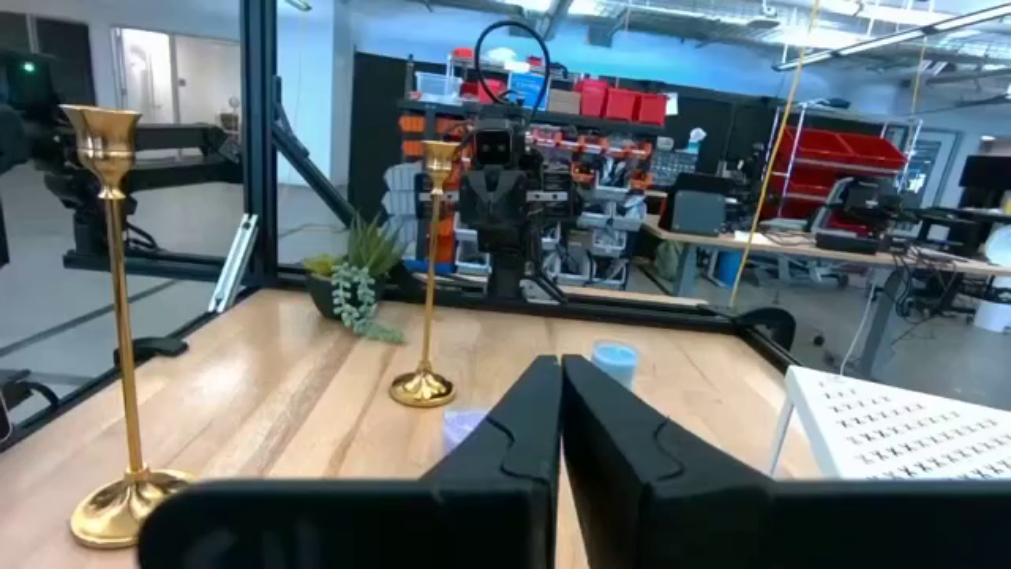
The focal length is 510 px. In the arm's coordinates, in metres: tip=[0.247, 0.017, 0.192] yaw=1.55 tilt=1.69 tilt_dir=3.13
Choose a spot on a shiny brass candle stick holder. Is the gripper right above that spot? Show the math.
Shiny brass candle stick holder: at (111, 514)
Where the gripper would land: below the picture
Error right in the picture ≈ -0.240 m
Error up in the picture ≈ 0.168 m
Picture right, in the arm's axes = (cos(yaw), sin(yaw)) = (cos(1.55), sin(1.55)) = (0.021, 1.000)
Picture up, in the arm's axes = (-sin(yaw), cos(yaw)) = (-1.000, 0.021)
Move = error right × picture right + error up × picture up = -0.240 × (0.021, 1.000) + 0.168 × (-1.000, 0.021) = (-0.173, -0.236) m
Goal = tip + move = (0.247, 0.017) + (-0.173, -0.236) = (0.074, -0.219) m
Length of the move = √((-0.173)² + (-0.236)²) = 0.293 m
Lined up (within 0.02 m)? 0.293 ≥ 0.02, so no
